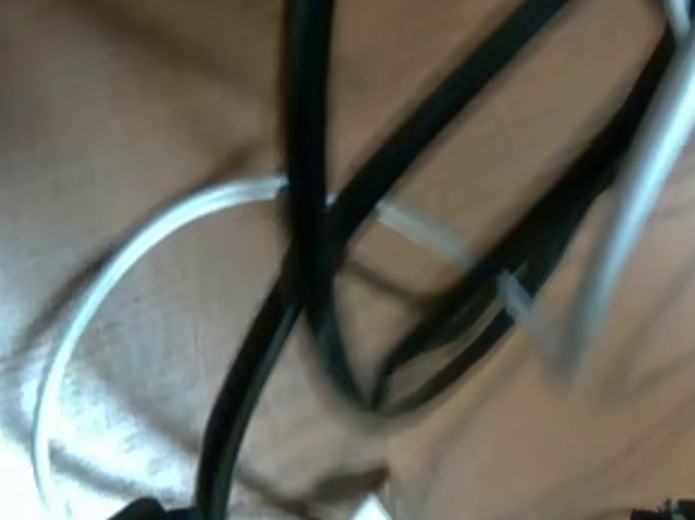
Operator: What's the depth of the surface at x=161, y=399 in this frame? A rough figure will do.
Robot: 0.18m
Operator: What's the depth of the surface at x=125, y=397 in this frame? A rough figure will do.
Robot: 0.17m
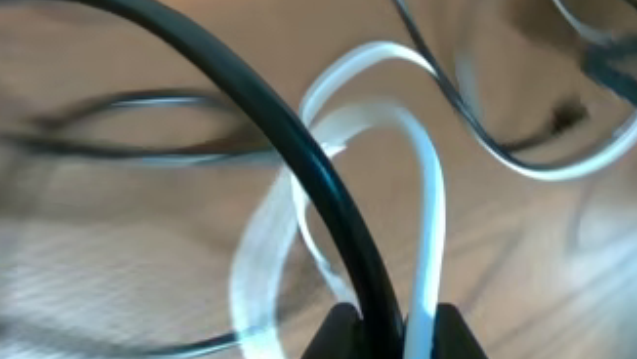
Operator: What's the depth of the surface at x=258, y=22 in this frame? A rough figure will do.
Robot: 0.30m
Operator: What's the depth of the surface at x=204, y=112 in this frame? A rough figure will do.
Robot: 0.29m
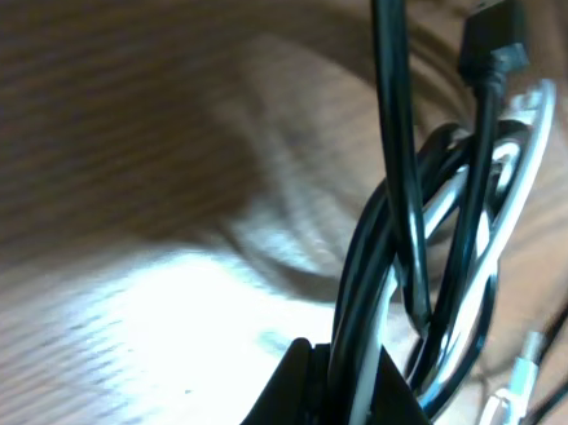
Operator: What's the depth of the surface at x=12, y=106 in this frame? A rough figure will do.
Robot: 0.10m
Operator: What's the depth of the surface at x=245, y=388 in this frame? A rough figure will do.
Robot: 0.14m
